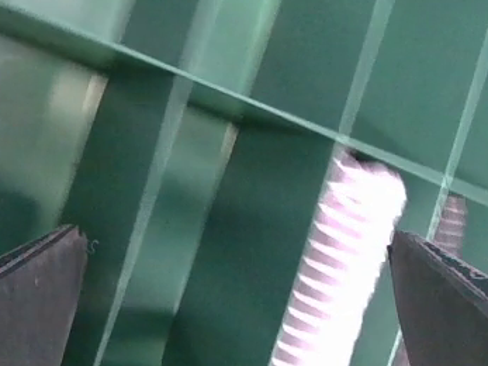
Hey, is the fabric at pixel (362, 203) within 4.2 cm of your fingertips right now? (Y/N)

N

